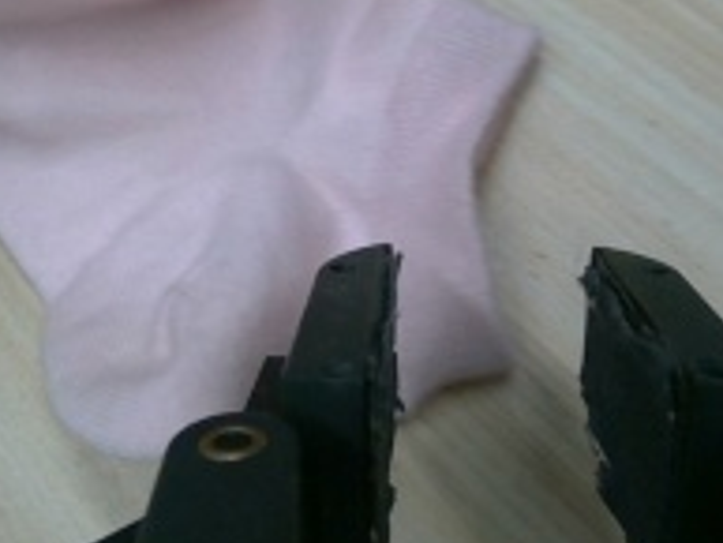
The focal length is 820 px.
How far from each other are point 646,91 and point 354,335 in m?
0.083

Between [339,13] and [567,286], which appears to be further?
[339,13]

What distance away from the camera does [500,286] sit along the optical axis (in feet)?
0.417

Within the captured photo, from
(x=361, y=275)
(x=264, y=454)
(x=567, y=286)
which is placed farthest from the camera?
(x=567, y=286)

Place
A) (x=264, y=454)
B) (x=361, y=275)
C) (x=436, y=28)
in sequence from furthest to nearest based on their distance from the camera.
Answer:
(x=436, y=28)
(x=361, y=275)
(x=264, y=454)

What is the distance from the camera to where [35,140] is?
148mm

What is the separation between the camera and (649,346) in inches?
2.98

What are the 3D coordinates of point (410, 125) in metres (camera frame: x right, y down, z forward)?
(0.009, -0.025, 0.139)

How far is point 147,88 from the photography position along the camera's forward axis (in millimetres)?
148

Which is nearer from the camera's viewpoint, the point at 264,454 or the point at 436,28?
the point at 264,454

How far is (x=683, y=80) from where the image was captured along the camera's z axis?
134 millimetres

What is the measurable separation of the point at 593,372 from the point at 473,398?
33 mm

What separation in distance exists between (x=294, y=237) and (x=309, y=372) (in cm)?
4.5

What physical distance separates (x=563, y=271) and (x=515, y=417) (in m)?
0.024

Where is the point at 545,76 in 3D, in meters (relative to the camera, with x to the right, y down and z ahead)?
(0.032, -0.034, 0.139)

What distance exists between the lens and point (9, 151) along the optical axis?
0.149m

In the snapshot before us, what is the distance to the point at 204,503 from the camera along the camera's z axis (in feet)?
0.206

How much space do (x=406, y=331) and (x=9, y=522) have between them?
0.067 m

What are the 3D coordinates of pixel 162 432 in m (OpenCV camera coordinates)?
(-0.025, 0.020, 0.106)

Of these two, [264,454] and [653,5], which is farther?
[653,5]

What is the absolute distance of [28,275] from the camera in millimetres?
141

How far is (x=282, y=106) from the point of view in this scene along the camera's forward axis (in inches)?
5.70
